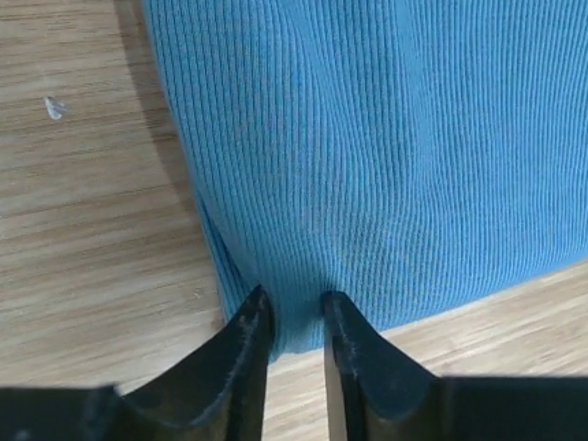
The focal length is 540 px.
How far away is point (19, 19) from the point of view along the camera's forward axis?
0.351 feet

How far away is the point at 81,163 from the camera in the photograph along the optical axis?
122 millimetres

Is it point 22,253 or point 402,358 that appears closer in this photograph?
point 402,358

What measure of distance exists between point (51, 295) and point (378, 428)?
4.44 inches

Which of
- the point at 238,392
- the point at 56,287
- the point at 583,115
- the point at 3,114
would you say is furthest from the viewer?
the point at 583,115

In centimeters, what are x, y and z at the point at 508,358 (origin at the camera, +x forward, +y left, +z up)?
(22.0, -9.0, -5.8)

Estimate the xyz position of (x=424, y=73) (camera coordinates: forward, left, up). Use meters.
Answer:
(0.133, -0.033, 0.037)

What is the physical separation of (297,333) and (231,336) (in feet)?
0.156

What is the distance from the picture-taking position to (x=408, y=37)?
0.127 meters

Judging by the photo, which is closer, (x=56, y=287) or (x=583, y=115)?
(x=56, y=287)

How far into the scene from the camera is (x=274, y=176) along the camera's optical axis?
0.126 m

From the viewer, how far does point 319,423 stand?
19.2 centimetres

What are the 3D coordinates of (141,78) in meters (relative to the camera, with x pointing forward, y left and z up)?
(0.120, 0.034, 0.031)

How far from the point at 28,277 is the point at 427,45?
0.111 m

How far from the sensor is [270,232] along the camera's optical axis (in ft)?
0.434

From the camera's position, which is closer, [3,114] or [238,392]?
[238,392]

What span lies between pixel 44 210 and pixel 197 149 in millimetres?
38

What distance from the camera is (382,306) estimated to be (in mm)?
152

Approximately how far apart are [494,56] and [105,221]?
10.7 centimetres

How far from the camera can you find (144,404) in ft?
0.244

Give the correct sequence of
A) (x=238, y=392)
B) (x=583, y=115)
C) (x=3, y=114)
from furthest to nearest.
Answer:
(x=583, y=115) > (x=3, y=114) > (x=238, y=392)

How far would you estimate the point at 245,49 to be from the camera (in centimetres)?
11.3
